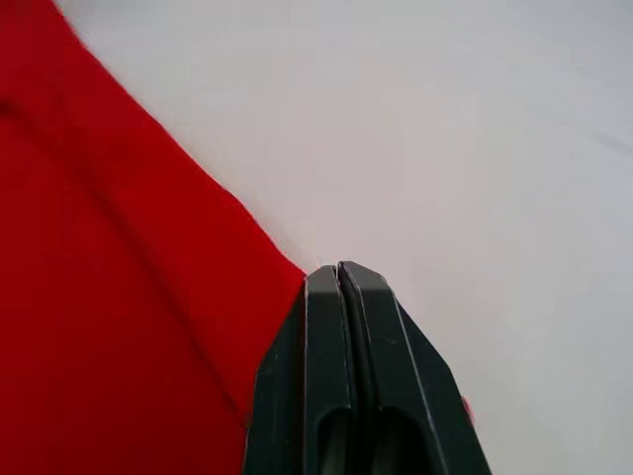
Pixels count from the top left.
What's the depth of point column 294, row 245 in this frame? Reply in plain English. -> The scene depth at point column 294, row 245 is 14.9 cm.
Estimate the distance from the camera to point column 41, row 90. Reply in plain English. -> The distance from the camera to point column 41, row 90 is 21.4 cm.
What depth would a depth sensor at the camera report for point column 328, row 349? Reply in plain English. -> The camera is separated from point column 328, row 349 by 6.3 cm.
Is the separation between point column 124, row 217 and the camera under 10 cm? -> No
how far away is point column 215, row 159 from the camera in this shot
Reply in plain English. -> The scene depth at point column 215, row 159 is 18.0 cm.
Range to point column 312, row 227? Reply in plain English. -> The distance from the camera to point column 312, row 227 is 15.5 cm.
